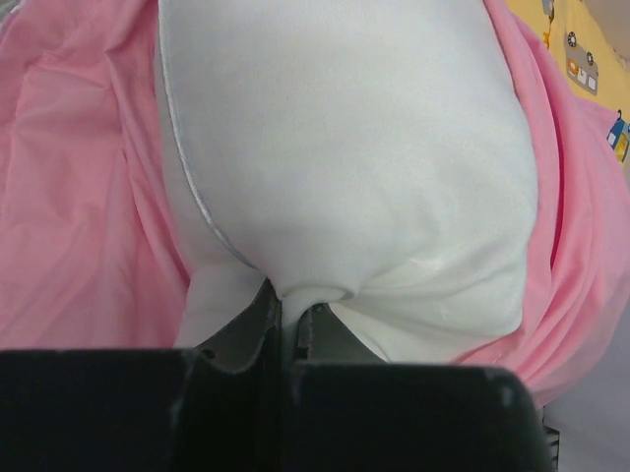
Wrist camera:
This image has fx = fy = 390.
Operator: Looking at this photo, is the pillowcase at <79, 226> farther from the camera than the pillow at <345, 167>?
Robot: yes
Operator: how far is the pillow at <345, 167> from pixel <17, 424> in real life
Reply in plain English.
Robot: Taking depth into account, pixel <17, 424> and the pillow at <345, 167> are 10.3 cm apart.
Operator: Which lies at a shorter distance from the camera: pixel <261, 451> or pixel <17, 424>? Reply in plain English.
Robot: Comparing pixel <261, 451> and pixel <17, 424>, the smaller distance from the camera belongs to pixel <17, 424>.
